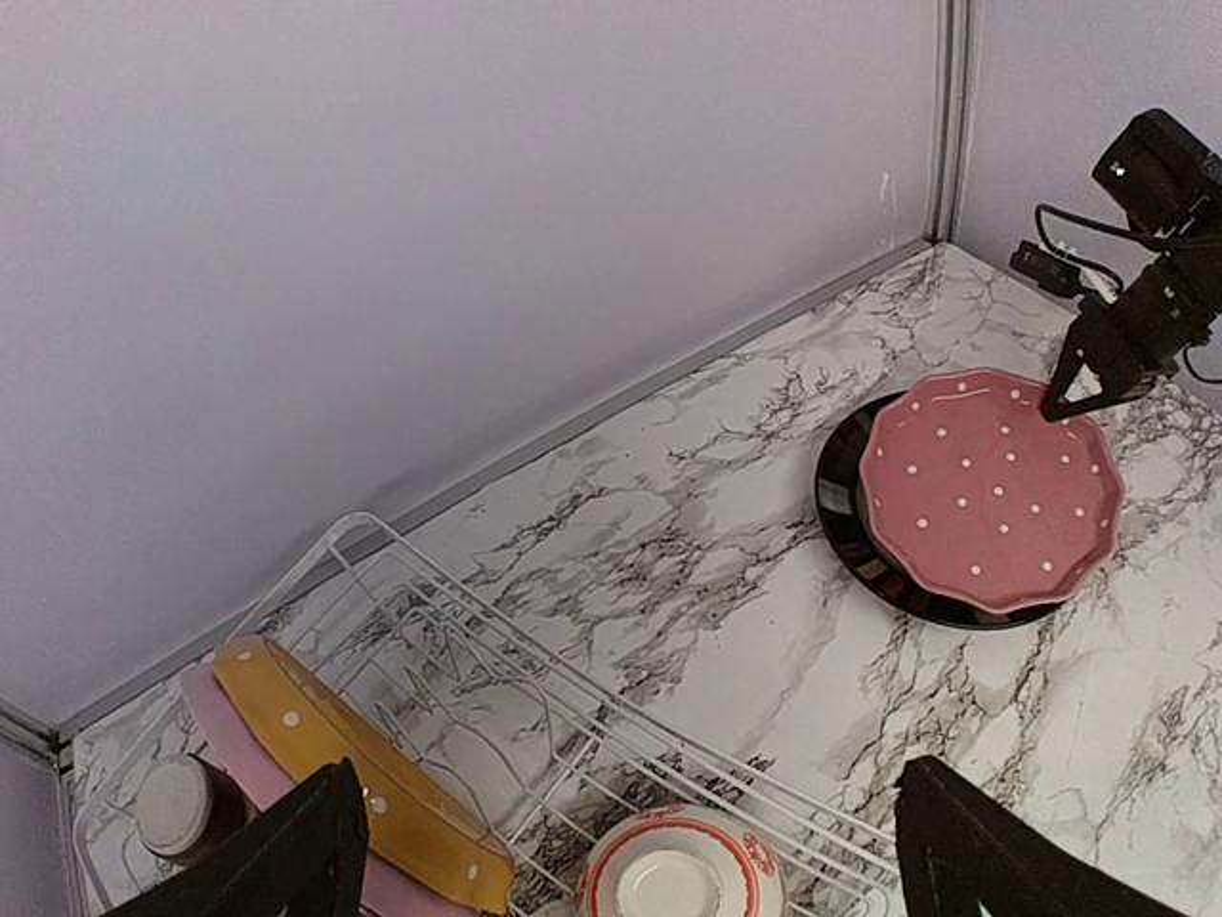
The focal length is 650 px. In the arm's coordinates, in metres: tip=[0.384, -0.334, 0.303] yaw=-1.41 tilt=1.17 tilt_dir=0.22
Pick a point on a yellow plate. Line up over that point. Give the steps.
Yellow plate: at (294, 715)
Spot straight below the gripper: (707, 914)
Offset right in the picture ≈ -0.145 m
Offset up in the picture ≈ 0.055 m
Picture right, in the arm's axes = (cos(yaw), sin(yaw)) = (cos(-1.41), sin(-1.41)) = (0.160, -0.987)
Picture up, in the arm's axes = (-sin(yaw), cos(yaw)) = (0.987, 0.160)
Move = offset right · picture right + offset up · picture up = -0.145 · (0.160, -0.987) + 0.055 · (0.987, 0.160) = (0.031, 0.152) m
Goal = tip + move = (0.384, -0.334) + (0.031, 0.152) = (0.415, -0.182) m
Distance to move = √(0.031² + 0.152²) = 0.155 m
Lined up before the move (within 0.02 m)? 0.155 ≥ 0.02, so no
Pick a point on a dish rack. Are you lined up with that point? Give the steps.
Dish rack: at (554, 755)
Spot straight below the gripper: (707, 914)
Offset right in the picture ≈ -0.090 m
Offset up in the picture ≈ 0.106 m
Picture right, in the arm's axes = (cos(yaw), sin(yaw)) = (cos(-1.41), sin(-1.41)) = (0.160, -0.987)
Picture up, in the arm's axes = (-sin(yaw), cos(yaw)) = (0.987, 0.160)
Move = offset right · picture right + offset up · picture up = -0.090 · (0.160, -0.987) + 0.106 · (0.987, 0.160) = (0.090, 0.106) m
Goal = tip + move = (0.384, -0.334) + (0.090, 0.106) = (0.474, -0.228) m
Distance to move = √(0.090² + 0.106²) = 0.139 m
Lined up (within 0.02 m)? 0.139 ≥ 0.02, so no
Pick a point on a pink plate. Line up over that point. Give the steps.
Pink plate: at (995, 501)
Spot straight below the gripper: (707, 914)
Offset right in the picture ≈ 0.229 m
Offset up in the picture ≈ 0.235 m
Picture right, in the arm's axes = (cos(yaw), sin(yaw)) = (cos(-1.41), sin(-1.41)) = (0.160, -0.987)
Picture up, in the arm's axes = (-sin(yaw), cos(yaw)) = (0.987, 0.160)
Move = offset right · picture right + offset up · picture up = 0.229 · (0.160, -0.987) + 0.235 · (0.987, 0.160) = (0.269, -0.188) m
Goal = tip + move = (0.384, -0.334) + (0.269, -0.188) = (0.653, -0.522) m
Distance to move = √(0.269² + (-0.188)²) = 0.328 m
Lined up before the move (within 0.02 m)? 0.328 ≥ 0.02, so no
